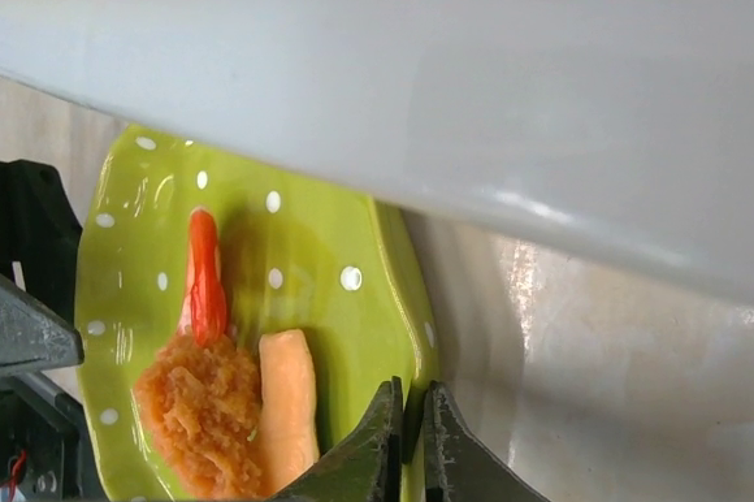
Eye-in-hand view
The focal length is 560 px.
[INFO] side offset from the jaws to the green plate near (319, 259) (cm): 3.2 to the left
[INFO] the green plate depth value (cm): 18.1
